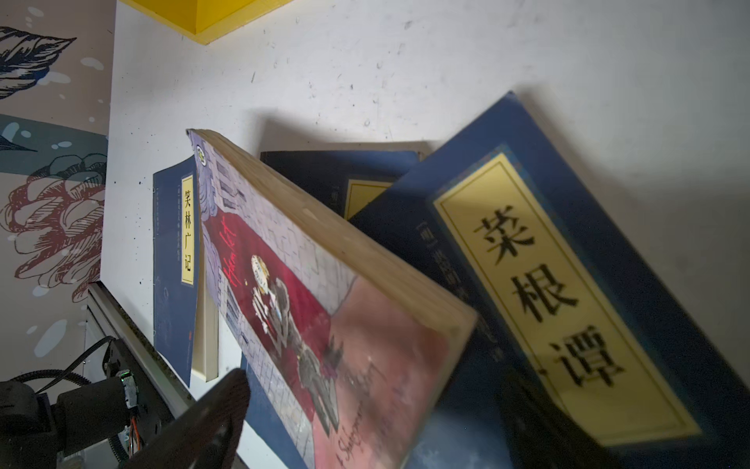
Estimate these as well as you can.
Q: If the yellow label at column 602, row 380 and the navy book at column 175, row 181 got mixed up and traded places, where would the navy book at column 175, row 181 sit relative to the yellow label at column 602, row 380 afterward, left or right?
A: Right.
Q: Which direction, right or left as seen by the camera, moves the navy book at column 175, row 181 horizontally farther from the yellow label at column 602, row 380?
A: Left.
Q: First claim: the navy book at column 175, row 181 is closer to the camera than the yellow label at column 602, row 380. Second claim: the yellow label at column 602, row 380 is closer to the camera than the navy book at column 175, row 181. Which should be rejected, the second claim or the first claim?
A: The first claim.
